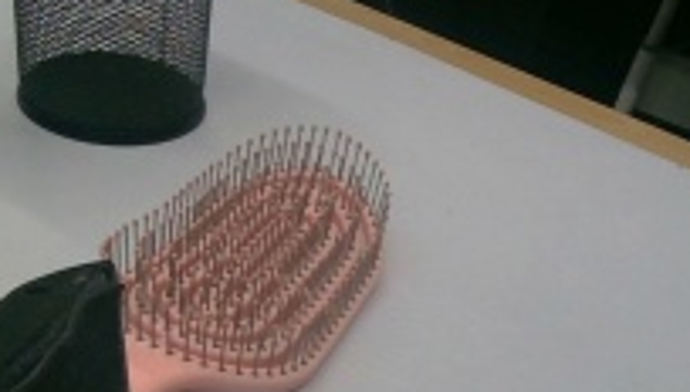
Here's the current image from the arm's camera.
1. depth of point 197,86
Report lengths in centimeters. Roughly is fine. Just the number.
34
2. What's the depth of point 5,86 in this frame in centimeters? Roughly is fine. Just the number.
35
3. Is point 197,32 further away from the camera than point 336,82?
no
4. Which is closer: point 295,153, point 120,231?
point 120,231
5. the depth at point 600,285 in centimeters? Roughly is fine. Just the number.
30
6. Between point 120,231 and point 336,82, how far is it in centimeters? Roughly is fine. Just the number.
19
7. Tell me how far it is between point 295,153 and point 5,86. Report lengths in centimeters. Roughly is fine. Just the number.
14
